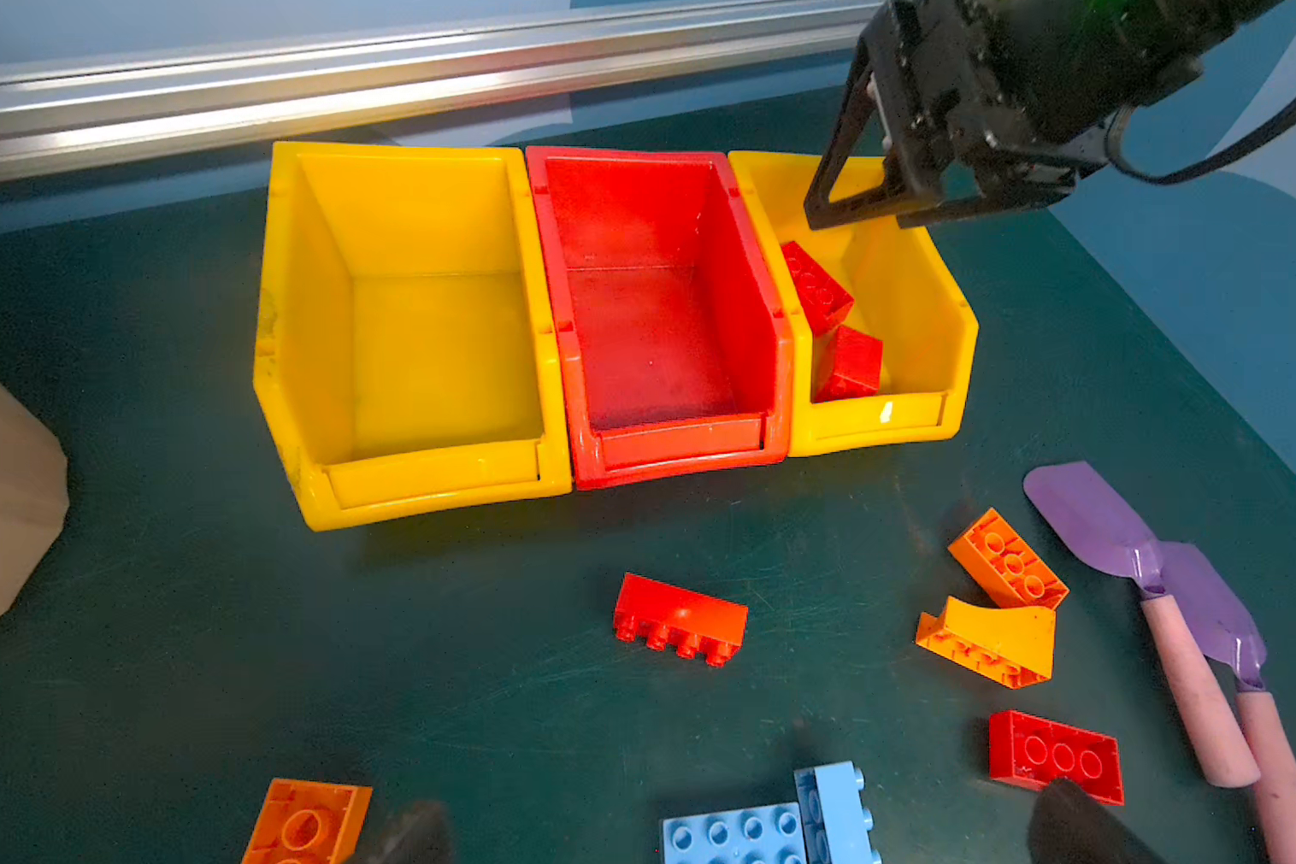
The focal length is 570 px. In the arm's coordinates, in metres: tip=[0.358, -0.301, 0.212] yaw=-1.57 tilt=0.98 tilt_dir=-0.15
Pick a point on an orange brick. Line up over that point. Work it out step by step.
Orange brick: at (310, 819)
Where the gripper would land: (626, 826)
Error right in the image: about -0.127 m
Error up in the image: about 0.004 m
Image right, in the arm's axes = (cos(yaw), sin(yaw)) = (cos(-1.57), sin(-1.57)) = (0.001, -1.000)
Image up, in the arm's axes = (-sin(yaw), cos(yaw)) = (1.000, 0.001)
Move = error right * image right + error up * image up = -0.127 * (0.001, -1.000) + 0.004 * (1.000, 0.001) = (0.004, 0.127) m
New position = tip + move = (0.358, -0.301) + (0.004, 0.127) = (0.362, -0.174) m
Length of the move = sqrt(0.004^2 + 0.127^2) = 0.127 m
Lined up before the move (within 0.02 m)? 0.127 >= 0.02, so no
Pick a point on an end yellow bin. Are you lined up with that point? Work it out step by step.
End yellow bin: at (408, 349)
Where the gripper would land: (626, 826)
Error right in the image: about -0.145 m
Error up in the image: about 0.229 m
Image right, in the arm's axes = (cos(yaw), sin(yaw)) = (cos(-1.57), sin(-1.57)) = (0.001, -1.000)
Image up, in the arm's axes = (-sin(yaw), cos(yaw)) = (1.000, 0.001)
Move = error right * image right + error up * image up = -0.145 * (0.001, -1.000) + 0.229 * (1.000, 0.001) = (0.229, 0.145) m
New position = tip + move = (0.358, -0.301) + (0.229, 0.145) = (0.587, -0.156) m
Length of the move = sqrt(0.229^2 + 0.145^2) = 0.271 m
Lined up (within 0.02 m)? 0.271 >= 0.02, so no
